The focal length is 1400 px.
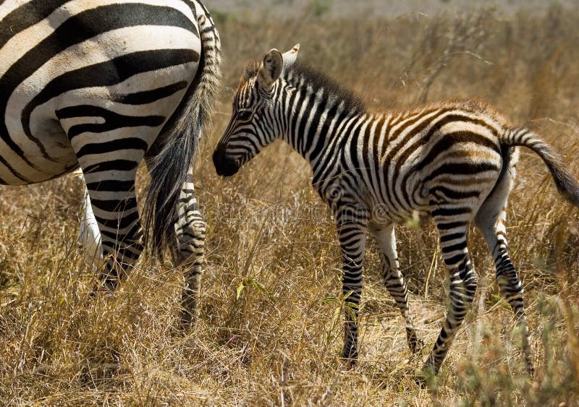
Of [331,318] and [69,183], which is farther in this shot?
[69,183]

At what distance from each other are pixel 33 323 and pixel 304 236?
300cm

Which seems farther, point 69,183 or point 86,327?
point 69,183

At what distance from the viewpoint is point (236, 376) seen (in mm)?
7375

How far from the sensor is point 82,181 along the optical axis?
494 inches

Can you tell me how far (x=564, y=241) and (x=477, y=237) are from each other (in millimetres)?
638

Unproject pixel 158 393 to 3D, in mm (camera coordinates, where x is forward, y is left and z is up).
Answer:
(6859, 639, -930)

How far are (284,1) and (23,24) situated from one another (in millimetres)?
59629

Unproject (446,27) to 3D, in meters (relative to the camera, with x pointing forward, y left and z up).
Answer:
(17.72, -1.98, 2.23)

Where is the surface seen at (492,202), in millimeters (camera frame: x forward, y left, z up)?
(8344, -1207, 4)

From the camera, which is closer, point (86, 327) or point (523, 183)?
point (86, 327)

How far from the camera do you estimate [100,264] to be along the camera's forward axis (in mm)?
8797

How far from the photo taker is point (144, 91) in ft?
25.4

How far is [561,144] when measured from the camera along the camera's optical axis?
490 inches

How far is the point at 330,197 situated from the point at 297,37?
57.2 feet

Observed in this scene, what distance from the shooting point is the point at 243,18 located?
136 feet

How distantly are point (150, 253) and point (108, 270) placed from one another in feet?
1.16

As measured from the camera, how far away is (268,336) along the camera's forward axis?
7785 mm

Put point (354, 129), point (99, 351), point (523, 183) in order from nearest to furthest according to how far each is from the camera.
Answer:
point (99, 351)
point (354, 129)
point (523, 183)

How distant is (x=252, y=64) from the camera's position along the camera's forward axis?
31.3ft

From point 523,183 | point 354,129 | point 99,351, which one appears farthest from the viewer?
point 523,183

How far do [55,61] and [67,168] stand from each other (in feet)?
3.88

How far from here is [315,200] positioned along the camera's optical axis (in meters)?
10.9
